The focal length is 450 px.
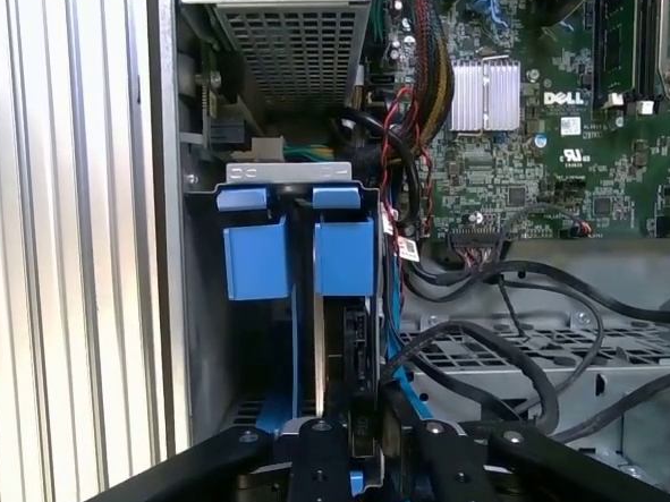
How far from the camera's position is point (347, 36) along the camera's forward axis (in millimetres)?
173

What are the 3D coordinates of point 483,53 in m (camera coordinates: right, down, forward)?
(0.096, -0.127, 0.292)

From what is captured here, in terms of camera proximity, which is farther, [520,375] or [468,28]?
[468,28]

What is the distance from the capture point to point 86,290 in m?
0.309

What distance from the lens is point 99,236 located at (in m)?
0.309

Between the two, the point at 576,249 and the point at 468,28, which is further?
the point at 576,249

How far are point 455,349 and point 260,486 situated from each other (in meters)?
0.182

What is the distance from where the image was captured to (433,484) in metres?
0.082

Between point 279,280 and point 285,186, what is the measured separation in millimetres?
34

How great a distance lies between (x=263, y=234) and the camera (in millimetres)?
159

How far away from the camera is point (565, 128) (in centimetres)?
29.7

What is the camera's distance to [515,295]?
1.030 feet

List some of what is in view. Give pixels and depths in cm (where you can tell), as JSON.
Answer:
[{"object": "disk", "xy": [347, 337], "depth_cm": 16.3}, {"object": "black wire plug", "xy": [359, 420]}]

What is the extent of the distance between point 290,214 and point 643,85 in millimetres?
254

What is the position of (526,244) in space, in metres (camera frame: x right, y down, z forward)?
(0.132, -0.005, 0.310)

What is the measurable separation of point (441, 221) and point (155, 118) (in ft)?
0.654

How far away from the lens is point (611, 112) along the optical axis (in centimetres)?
29.7

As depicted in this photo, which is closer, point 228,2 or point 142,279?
point 228,2
